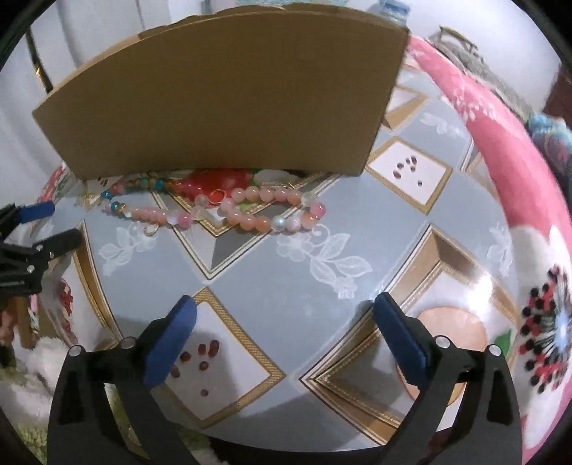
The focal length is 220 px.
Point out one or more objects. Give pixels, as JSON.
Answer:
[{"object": "pink floral blanket", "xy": [501, 150]}, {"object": "pink bead bracelet", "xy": [257, 211]}]

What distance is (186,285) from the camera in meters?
0.120

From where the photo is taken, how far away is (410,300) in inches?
4.40

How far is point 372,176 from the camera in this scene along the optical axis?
0.512 ft

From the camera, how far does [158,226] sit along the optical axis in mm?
138

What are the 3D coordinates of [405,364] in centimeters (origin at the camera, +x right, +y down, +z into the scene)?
(5.0, 5.2, 6.8)

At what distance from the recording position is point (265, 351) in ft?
0.341

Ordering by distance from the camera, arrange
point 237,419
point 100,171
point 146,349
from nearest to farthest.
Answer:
point 146,349
point 237,419
point 100,171

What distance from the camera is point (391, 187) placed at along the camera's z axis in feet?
0.493

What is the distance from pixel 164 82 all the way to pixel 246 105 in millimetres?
53

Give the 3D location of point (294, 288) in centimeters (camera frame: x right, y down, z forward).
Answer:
(0.6, 2.8, 11.9)

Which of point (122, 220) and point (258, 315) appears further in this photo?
point (122, 220)

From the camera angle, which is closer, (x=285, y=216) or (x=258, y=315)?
(x=258, y=315)

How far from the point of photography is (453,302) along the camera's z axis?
104 millimetres

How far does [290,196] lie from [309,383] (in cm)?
11.2

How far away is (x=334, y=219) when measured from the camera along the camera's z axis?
0.457 feet

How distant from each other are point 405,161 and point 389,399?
0.591 feet

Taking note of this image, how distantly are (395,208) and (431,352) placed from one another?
0.349 feet
